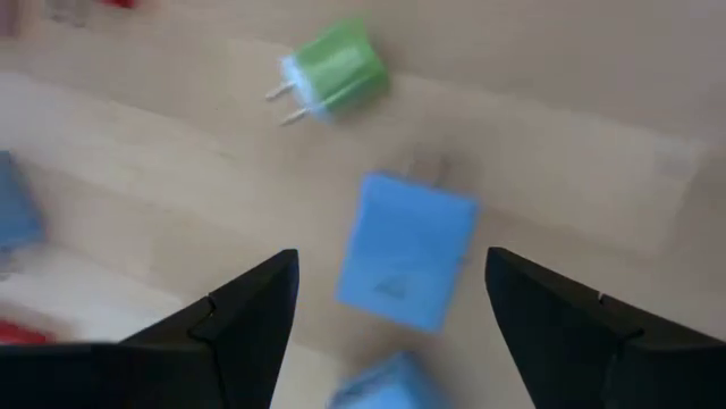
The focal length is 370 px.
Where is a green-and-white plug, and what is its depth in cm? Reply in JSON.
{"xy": [334, 69], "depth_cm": 14.0}
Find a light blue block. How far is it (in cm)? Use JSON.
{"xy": [414, 220], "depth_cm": 14.0}
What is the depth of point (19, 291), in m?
0.234
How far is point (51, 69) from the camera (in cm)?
20.4
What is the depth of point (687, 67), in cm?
13.6
